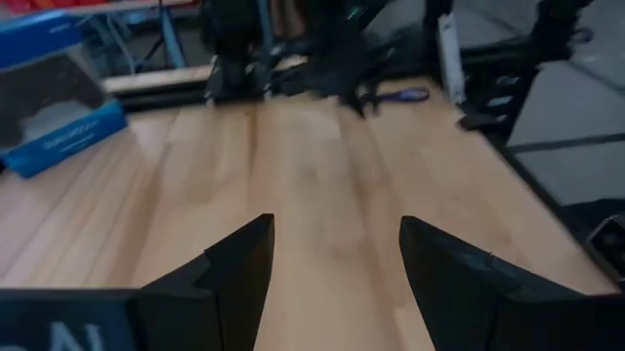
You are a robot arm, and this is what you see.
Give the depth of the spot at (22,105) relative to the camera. 0.447 m.
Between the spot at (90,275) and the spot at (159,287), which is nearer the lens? The spot at (159,287).
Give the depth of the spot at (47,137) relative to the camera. 0.472 m.
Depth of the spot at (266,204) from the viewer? 0.387 m.
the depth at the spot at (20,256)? 0.356 m.
